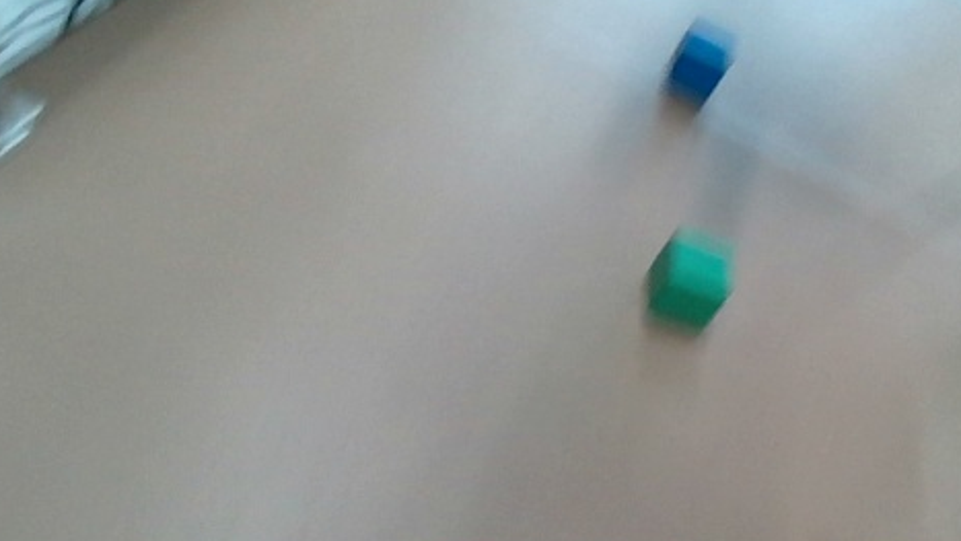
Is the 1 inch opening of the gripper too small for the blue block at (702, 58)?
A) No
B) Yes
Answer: B) Yes
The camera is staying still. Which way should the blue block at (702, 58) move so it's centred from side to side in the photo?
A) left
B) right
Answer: A) left
